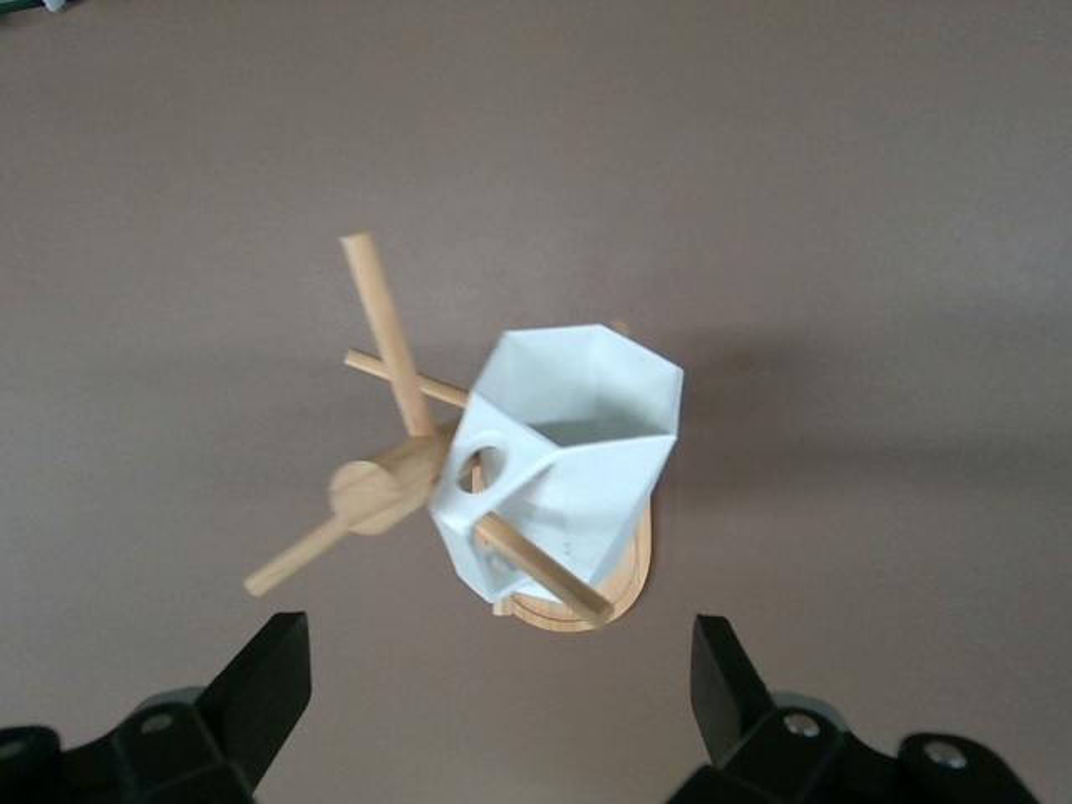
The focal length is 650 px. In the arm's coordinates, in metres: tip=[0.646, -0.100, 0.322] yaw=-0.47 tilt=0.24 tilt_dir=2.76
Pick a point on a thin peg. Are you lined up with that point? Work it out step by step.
Thin peg: at (541, 565)
Going straight down, the gripper lands at: (545, 585)
Error right in the picture: about -0.002 m
Error up in the picture: about 0.006 m
Picture right, in the arm's axes = (cos(yaw), sin(yaw)) = (cos(-0.47), sin(-0.47)) = (0.892, -0.453)
Picture up, in the arm's axes = (-sin(yaw), cos(yaw)) = (0.453, 0.892)
Move = error right * picture right + error up * picture up = -0.002 * (0.892, -0.453) + 0.006 * (0.453, 0.892) = (0.001, 0.006) m
Target = tip + move = (0.646, -0.100) + (0.001, 0.006) = (0.647, -0.094) m
Length of the move = sqrt(0.001^2 + 0.006^2) = 0.006 m
Lined up (within 0.02 m)? 0.006 < 0.02, so yes
